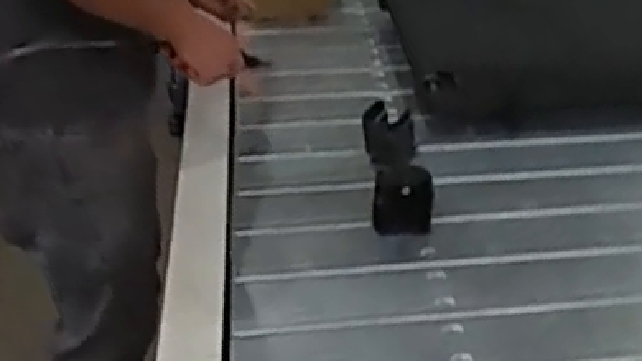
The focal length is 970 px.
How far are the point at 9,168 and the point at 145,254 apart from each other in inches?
8.09

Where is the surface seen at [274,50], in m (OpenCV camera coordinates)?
(-0.082, -0.237, 1.841)

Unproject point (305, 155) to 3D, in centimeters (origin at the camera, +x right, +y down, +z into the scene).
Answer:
(-2.0, -3.5, 144.0)

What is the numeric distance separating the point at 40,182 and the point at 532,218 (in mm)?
655

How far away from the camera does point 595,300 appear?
1075mm

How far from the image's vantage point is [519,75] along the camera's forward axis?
59.40 inches

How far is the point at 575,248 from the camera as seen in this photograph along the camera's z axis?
1183 millimetres

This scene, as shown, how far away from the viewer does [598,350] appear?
0.993 m

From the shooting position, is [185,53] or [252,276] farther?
[185,53]

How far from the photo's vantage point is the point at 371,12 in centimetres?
198.3

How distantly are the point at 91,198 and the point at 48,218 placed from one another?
8.2cm

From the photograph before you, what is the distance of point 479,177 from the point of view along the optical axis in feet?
4.423

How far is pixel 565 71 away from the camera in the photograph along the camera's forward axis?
150.9 centimetres

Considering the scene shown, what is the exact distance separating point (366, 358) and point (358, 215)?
0.283 metres

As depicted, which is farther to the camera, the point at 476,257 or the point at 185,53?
the point at 185,53

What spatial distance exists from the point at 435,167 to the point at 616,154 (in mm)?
271

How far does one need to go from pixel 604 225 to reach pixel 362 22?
871mm

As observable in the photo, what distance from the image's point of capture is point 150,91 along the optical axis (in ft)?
4.999

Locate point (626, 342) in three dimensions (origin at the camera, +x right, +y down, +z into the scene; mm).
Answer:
(328, 173, 1004)

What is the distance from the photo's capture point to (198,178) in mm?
1378
